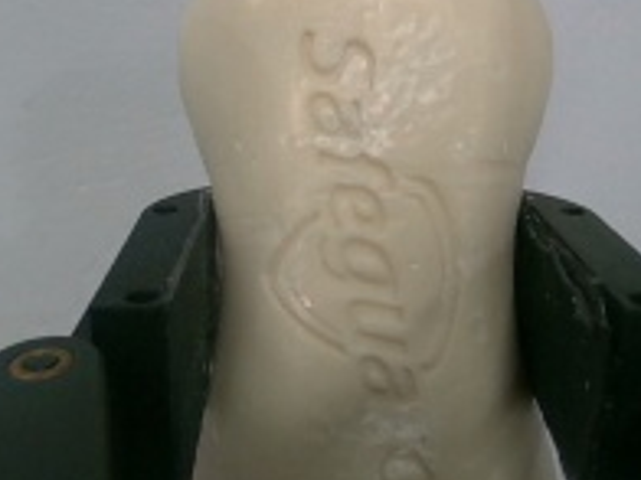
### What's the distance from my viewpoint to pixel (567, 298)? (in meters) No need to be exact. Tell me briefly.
From the lens, pixel (567, 298) is about 0.09 m away.

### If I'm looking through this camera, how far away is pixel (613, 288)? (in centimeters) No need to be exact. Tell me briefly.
From where the picture was taken, pixel (613, 288) is about 8 cm away.

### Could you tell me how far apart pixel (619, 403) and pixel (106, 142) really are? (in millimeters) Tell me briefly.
The vector from pixel (619, 403) to pixel (106, 142) has a length of 107 mm.

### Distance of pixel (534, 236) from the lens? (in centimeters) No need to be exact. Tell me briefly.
Measured from the camera, pixel (534, 236) is 10 cm away.

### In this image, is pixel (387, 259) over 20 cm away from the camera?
no

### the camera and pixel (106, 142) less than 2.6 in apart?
no

